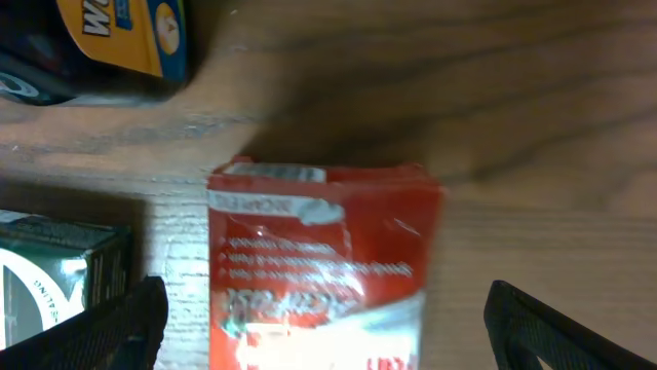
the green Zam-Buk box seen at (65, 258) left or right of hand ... left
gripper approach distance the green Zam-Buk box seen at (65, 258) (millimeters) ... 18
